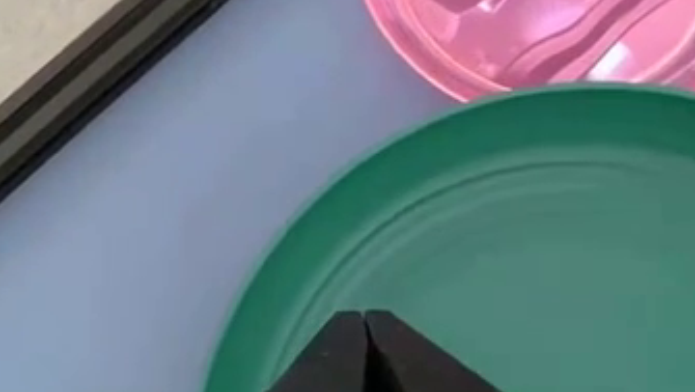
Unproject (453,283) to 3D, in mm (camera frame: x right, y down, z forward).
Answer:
(34, 29, 223)

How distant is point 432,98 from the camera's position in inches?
10.00

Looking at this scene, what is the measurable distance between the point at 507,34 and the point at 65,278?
0.600 ft

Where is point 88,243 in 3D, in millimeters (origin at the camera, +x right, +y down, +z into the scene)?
(-89, 16, 225)

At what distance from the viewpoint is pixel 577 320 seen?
0.731 ft

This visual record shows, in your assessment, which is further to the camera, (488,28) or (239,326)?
(488,28)

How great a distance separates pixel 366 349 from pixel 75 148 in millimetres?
181

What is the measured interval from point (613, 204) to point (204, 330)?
0.14 metres

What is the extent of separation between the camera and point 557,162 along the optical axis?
23.0 cm

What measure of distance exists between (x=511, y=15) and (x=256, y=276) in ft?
0.46

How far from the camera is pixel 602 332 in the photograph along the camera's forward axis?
8.74 inches

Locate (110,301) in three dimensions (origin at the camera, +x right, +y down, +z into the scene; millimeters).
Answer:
(-80, 36, 219)

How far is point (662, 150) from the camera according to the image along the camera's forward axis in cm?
23.0

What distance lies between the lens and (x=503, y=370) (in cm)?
21.6

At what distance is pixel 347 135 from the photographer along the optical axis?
9.70 inches

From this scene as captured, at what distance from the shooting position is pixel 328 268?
0.22 m

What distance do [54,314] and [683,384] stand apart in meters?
0.21

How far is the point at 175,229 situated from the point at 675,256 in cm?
16.9

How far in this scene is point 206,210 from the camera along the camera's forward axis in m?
0.23
